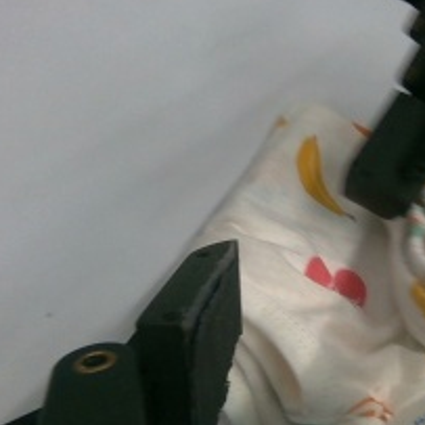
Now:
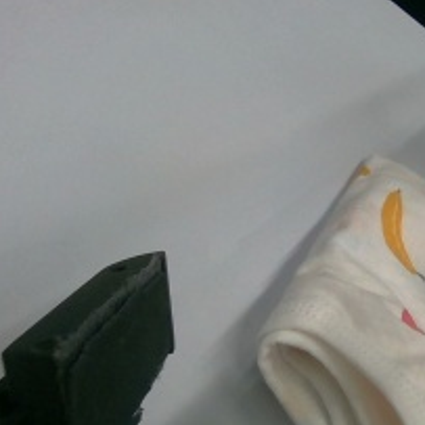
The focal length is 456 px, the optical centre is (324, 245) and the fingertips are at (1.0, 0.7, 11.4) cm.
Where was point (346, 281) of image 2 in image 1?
[246, 234]
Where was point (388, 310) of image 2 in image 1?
[287, 261]
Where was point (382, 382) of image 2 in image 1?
[273, 333]
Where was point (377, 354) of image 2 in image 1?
[272, 306]
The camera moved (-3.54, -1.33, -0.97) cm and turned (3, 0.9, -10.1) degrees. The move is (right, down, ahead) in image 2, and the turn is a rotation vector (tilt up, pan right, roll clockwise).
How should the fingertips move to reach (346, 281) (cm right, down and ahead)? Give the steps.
Match in image 1: (246, 234)
Lens distortion: small
With the camera's turn undone = (246, 234) rotated by (-3, -0.9, 10.1) degrees = (240, 244)
Shift in x = 240 - 346 = -106 px
Pixels from centre = 240 - 324 = -84 px
Depth = (focal length × move right - pixels from centre × move ahead) / shift = (456 × (-3.54) - (-84) × (-0.97)) / (-106) = (-1614.24 - 81.48) / (-106) = -1695.72 / (-106) = 16.0 cm
Right of the camera = (x - centre x) × depth / focal length = (346 - 324) × 16.0 / 456 = 0.8 cm
Down from the camera = (y - centre y) × depth / focal length = (281 - 245) × 16.0 / 456 = 1.3 cm
Offset = (right, down, depth) - fingertips = (0.8, 1.3, 16.0) - (1.0, 0.7, 11.4) = (-0.2, 0.6, 4.6) cm
Between the fingers? no
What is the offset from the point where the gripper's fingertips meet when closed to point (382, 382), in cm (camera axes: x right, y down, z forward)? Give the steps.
Match in image 1: (273, 333)
Lens distortion: small
With the camera's turn undone = (273, 333) rotated by (-3, -0.9, 10.1) degrees = (248, 347)
Shift in x = 248 - 382 = -134 px
Pixels from centre = 248 - 324 = -76 px
Depth = (focal length × move right - pixels from centre × move ahead) / shift = (456 × (-3.54) - (-76) × (-0.97)) / (-134) = (-1614.24 - 73.72) / (-134) = -1687.96 / (-134) = 12.6 cm
Right of the camera = (x - centre x) × depth / focal length = (382 - 324) × 12.6 / 456 = 1.6 cm
Down from the camera = (y - centre y) × depth / focal length = (382 - 245) × 12.6 / 456 = 3.8 cm
Offset = (right, down, depth) - fingertips = (1.6, 3.8, 12.6) - (1.0, 0.7, 11.4) = (0.6, 3.1, 1.2) cm
Between the fingers? no
